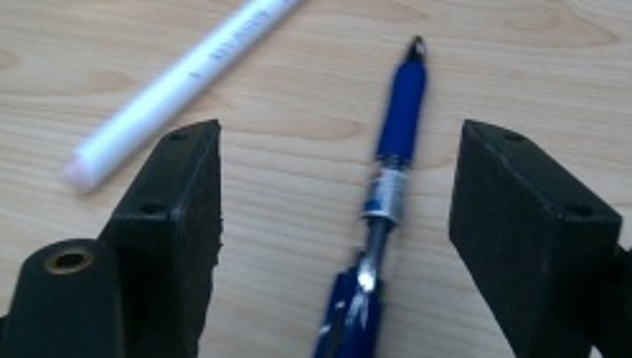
### What distance separates the slim white marker at (209, 57) from the camera, in centimeters? Format: JSON
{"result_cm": 18.4}

### What distance separates the blue pen at (374, 262) from the camera, in centimeters? Format: JSON
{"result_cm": 14.7}

### What distance separates pixel (125, 11) from the camera, in centimeters? Format: JSON
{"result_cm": 21.3}

### What distance separates pixel (579, 54) from the camera, in centimeters? Format: JSON
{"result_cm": 19.6}

### What distance separates pixel (67, 100) from the camera, in centimeters? Format: JSON
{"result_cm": 18.9}

### What distance separates pixel (87, 151) from the camera, in centimeters? Format: JSON
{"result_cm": 16.3}

### What's the depth of pixel (85, 8) in this frame, in centimeters? Format: JSON
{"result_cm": 21.5}

